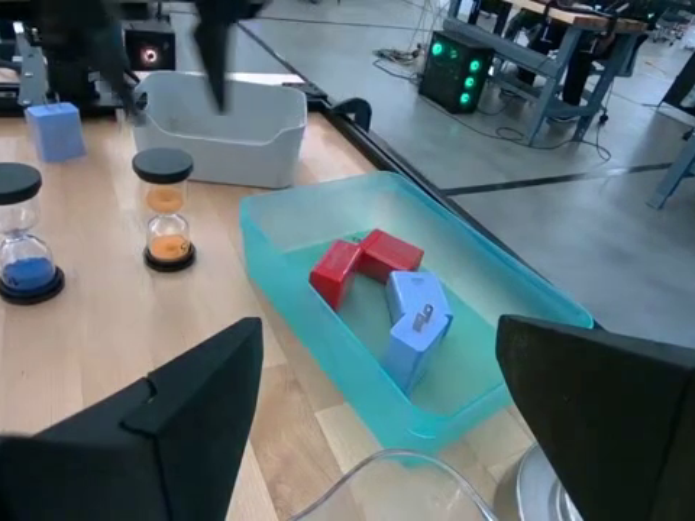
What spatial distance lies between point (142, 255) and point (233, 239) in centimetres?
8.8

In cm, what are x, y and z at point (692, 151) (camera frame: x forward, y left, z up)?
(260.4, -191.1, 60.5)

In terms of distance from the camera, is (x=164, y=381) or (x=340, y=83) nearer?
(x=164, y=381)

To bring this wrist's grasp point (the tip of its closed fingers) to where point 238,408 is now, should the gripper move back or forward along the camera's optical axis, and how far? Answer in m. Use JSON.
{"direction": "back", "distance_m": 0.021}

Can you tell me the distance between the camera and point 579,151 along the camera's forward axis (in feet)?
10.89

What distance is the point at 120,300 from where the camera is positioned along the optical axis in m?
0.38

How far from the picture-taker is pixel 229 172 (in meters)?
0.54

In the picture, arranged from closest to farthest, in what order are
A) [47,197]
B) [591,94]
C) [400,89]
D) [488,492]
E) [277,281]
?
1. [488,492]
2. [277,281]
3. [47,197]
4. [591,94]
5. [400,89]

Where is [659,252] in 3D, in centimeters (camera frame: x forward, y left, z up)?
(234.1, -154.9, 4.0)

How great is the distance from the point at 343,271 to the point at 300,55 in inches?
160.33

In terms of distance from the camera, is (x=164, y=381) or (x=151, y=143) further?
(x=151, y=143)

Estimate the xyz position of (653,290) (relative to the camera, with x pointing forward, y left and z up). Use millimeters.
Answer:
(2061, -1338, -130)

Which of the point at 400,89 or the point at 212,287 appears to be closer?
the point at 212,287

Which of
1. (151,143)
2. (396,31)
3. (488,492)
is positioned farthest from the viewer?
(396,31)

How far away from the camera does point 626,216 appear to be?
102.98 inches

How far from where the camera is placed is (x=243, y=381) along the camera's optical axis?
0.09m

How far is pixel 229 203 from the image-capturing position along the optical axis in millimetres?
522

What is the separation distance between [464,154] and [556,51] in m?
0.96

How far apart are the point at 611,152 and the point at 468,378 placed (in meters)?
3.63

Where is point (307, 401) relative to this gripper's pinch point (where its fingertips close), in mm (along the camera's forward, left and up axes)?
(227, 38, -83)

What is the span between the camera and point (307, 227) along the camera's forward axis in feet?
1.53

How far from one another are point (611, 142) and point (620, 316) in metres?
2.23

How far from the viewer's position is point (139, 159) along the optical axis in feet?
1.21

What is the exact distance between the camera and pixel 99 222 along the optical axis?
0.46 m

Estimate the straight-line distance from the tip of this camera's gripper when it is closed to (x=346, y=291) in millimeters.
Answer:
302

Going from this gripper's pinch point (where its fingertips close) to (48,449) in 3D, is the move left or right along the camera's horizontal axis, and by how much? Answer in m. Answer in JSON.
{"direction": "left", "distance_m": 0.035}

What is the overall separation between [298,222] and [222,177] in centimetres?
14.5
